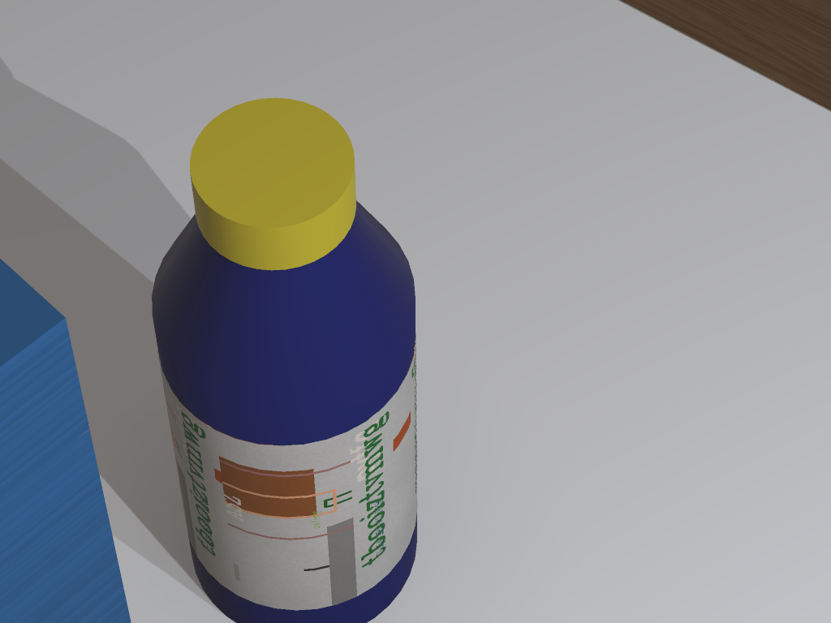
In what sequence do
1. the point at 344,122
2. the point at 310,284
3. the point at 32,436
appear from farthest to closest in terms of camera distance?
the point at 344,122
the point at 310,284
the point at 32,436

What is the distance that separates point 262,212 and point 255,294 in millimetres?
21

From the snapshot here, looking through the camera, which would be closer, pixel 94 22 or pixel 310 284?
pixel 310 284

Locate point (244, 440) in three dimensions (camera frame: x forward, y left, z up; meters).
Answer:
(0.477, 0.033, -0.025)

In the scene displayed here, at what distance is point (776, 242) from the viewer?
60.7 cm

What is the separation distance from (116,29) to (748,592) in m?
0.228

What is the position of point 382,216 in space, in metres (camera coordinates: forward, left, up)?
(0.612, 0.008, 0.024)

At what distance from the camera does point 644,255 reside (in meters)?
0.605

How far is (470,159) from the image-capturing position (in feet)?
2.040

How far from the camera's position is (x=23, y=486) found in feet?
1.137

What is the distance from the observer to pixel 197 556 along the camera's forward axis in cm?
53.9

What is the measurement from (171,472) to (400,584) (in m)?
0.062

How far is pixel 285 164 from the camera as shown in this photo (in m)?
0.444

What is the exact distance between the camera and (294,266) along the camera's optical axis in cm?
44.6

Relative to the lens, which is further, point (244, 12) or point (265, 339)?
point (244, 12)

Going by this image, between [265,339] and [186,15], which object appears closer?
[265,339]

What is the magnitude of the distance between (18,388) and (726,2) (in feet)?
4.701

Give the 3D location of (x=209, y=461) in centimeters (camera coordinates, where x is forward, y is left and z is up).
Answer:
(49.1, 4.1, -3.0)

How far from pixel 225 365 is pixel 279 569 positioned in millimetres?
71

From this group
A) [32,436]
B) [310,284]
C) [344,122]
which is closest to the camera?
[32,436]

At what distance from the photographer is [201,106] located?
2.074 feet

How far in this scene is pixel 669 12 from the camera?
5.618 ft

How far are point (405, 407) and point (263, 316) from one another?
50mm
